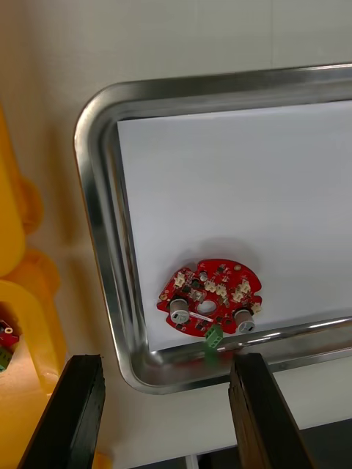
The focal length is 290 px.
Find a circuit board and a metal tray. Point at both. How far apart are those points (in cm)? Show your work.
Circuit board: at (229, 289), depth ≈ 25.5 cm
Metal tray: at (97, 145), depth ≈ 19.4 cm
Offset in the image plane ≈ 15.0 cm
Depth offset = 25.5 - 19.4 = 6.1 cm
Distance = √(offset in the image plane² + depth offset²) = √(15.0² + 6.1²) = 16.2 cm
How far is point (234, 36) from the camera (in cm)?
20.6
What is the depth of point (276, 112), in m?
0.225
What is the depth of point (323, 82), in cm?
19.5
